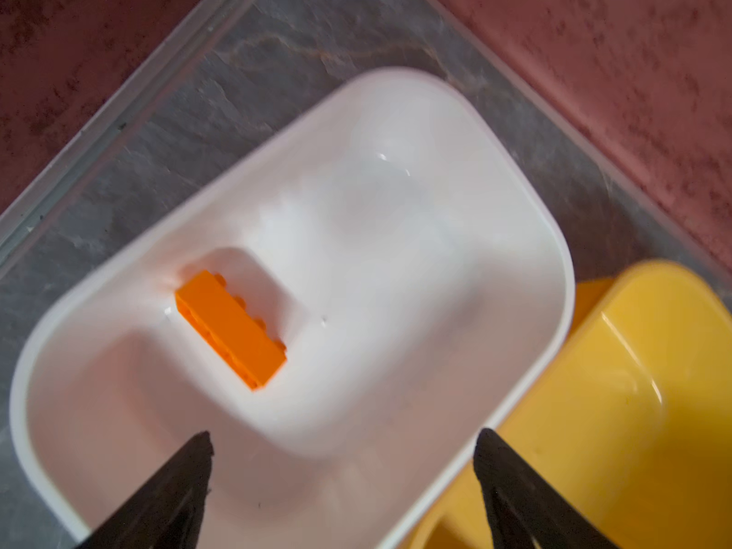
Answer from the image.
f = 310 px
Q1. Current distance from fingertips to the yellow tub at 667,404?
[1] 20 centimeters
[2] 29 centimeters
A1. 2

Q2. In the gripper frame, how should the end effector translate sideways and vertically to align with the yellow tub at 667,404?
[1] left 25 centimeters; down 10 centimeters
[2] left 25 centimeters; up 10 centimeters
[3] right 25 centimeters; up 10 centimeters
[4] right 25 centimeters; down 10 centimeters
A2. 4

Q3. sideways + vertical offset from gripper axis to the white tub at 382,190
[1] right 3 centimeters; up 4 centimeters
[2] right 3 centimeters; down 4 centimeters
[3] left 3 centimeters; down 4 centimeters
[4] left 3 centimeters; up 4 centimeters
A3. 1

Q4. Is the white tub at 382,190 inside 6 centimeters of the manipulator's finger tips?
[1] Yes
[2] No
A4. 2

